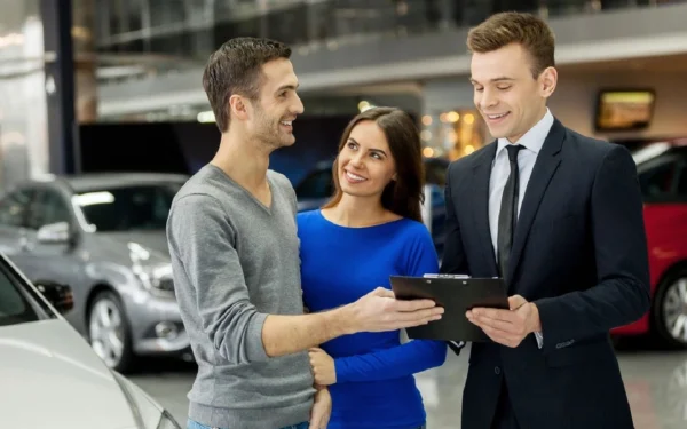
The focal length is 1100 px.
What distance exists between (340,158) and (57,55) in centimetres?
936

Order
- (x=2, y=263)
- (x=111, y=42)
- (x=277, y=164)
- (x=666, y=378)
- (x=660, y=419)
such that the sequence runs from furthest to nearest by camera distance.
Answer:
(x=111, y=42), (x=277, y=164), (x=666, y=378), (x=660, y=419), (x=2, y=263)

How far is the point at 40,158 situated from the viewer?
1703cm

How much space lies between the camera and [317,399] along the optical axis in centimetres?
247

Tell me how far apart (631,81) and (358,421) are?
16853 mm

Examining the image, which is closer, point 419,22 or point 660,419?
point 660,419

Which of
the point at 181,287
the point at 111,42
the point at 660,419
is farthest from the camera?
the point at 111,42

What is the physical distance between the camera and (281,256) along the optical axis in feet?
7.68

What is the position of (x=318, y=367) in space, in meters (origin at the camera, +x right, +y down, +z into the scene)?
(-0.06, 0.35, 2.52)

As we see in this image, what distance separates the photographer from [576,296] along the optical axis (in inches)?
91.7

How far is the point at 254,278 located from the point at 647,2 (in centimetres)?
1347

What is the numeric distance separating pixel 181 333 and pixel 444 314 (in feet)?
17.9

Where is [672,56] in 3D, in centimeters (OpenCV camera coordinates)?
(456, -219, 1523)

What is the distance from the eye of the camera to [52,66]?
11.6 meters

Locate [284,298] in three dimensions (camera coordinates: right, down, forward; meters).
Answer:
(-0.13, 0.18, 2.33)

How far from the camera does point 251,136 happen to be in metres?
2.37

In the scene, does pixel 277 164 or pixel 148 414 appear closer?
pixel 148 414

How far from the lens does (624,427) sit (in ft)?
8.21

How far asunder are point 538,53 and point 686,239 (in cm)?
642

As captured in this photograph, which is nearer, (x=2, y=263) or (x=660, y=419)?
(x=2, y=263)

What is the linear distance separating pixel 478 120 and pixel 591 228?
17.2m

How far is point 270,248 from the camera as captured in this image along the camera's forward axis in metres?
2.30

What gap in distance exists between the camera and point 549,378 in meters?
2.44
